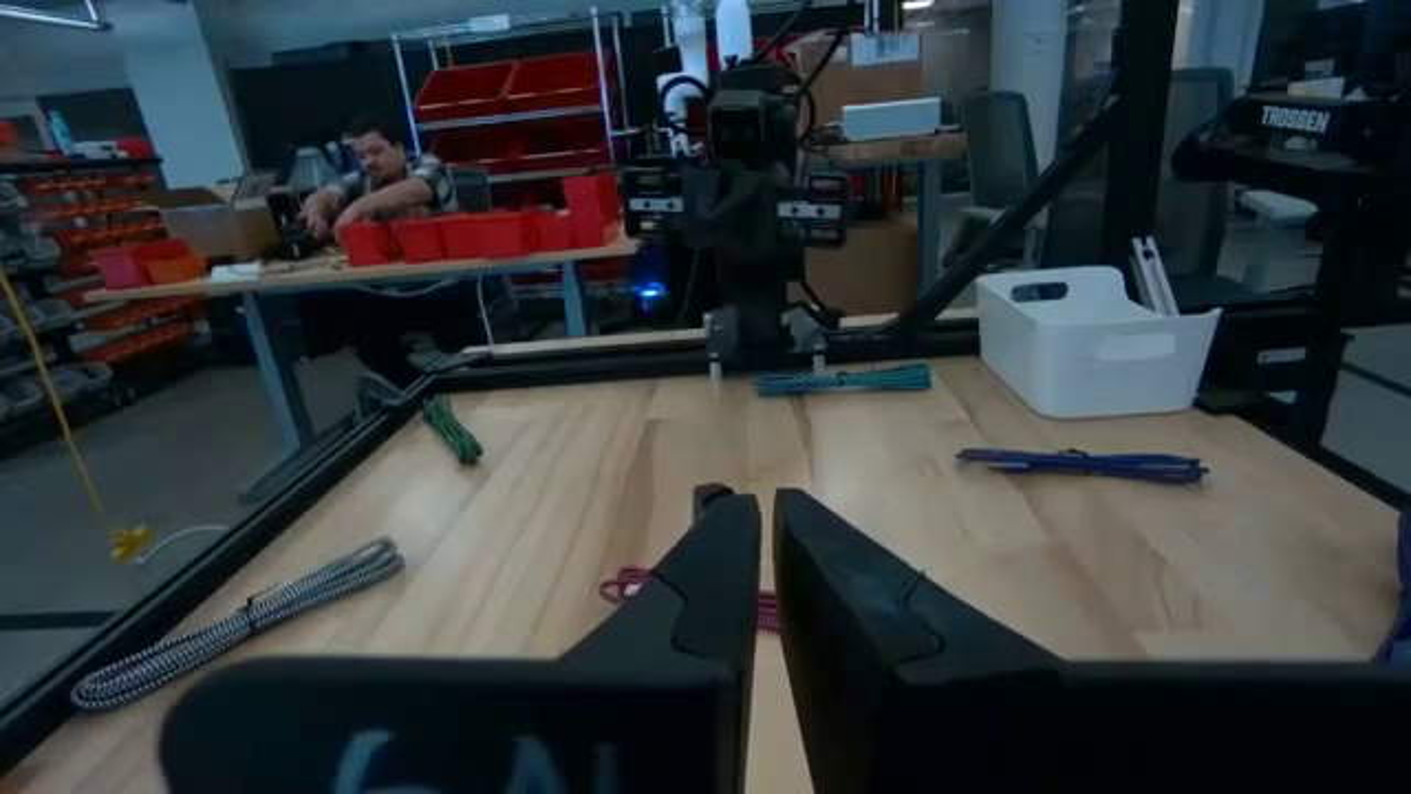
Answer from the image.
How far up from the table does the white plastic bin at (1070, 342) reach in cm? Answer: 8.4 centimetres
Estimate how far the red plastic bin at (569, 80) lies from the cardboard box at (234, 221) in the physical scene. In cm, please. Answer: 179.8 centimetres
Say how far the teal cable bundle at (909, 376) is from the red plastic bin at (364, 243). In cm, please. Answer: 221.9 centimetres
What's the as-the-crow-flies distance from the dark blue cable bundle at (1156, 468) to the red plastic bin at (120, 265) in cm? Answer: 294.9 centimetres
